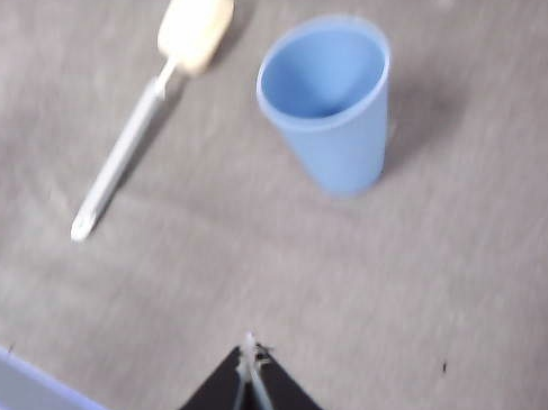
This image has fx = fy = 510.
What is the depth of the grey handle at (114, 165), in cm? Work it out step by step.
True span ≈ 17.3 cm
Opposite edges: (74, 240), (160, 83)
Apparent span = sqrt((160 - 74)^2 + (240 - 83)^2) = 179 px
Depth = focal length * true span / apparent span = 510 * 17.3 / 179 = 49.3 cm
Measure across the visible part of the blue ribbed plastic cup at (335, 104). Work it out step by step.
True span ≈ 7.9 cm
Opposite edges: (259, 101), (386, 107)
Apparent span = sqrt((386 - 259)^2 + (107 - 101)^2) = 127 px
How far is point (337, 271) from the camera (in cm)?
37.8
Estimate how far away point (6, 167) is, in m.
0.539
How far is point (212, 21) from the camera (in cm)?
48.1
